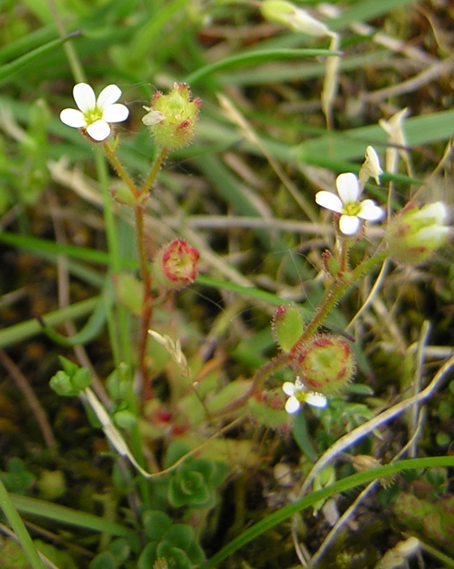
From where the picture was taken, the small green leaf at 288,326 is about 6.5 centimeters away.
